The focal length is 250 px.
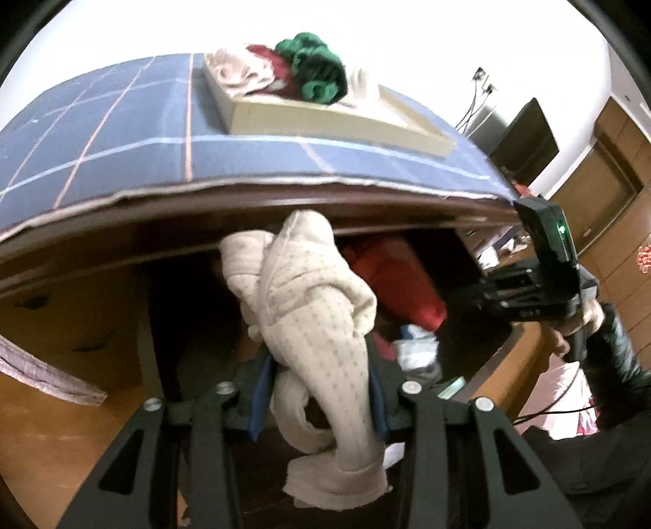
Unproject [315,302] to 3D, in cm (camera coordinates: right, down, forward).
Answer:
(-0.1, 1.0, 9.9)

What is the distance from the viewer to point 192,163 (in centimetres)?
15.0

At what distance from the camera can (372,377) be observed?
8.8 cm

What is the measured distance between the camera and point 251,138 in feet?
0.610

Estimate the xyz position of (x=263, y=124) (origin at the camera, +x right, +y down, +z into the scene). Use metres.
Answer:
(-0.047, -0.131, 0.183)

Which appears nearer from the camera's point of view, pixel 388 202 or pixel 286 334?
pixel 286 334

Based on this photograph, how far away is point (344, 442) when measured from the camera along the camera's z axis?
7.9 cm

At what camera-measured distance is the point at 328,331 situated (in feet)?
0.306

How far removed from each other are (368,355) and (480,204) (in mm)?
331

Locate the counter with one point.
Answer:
(122, 134)

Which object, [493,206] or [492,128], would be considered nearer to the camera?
[493,206]

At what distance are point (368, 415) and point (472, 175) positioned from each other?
430mm

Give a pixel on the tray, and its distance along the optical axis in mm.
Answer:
(337, 118), 204 mm

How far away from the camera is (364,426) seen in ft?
0.262

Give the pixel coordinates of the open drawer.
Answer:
[500,350]

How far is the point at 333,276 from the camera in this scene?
0.105m

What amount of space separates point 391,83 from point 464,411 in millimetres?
874

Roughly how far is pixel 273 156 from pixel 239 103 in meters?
0.055

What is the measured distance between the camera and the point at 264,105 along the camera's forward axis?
0.167 meters
